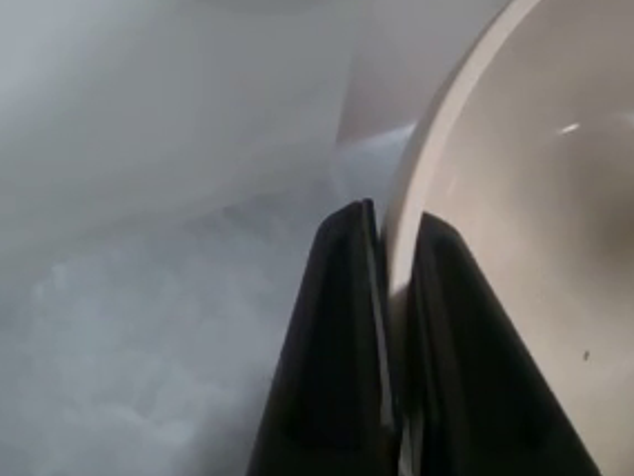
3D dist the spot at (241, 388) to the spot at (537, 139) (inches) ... 24.2
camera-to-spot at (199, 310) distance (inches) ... 29.0
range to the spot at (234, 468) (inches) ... 28.5
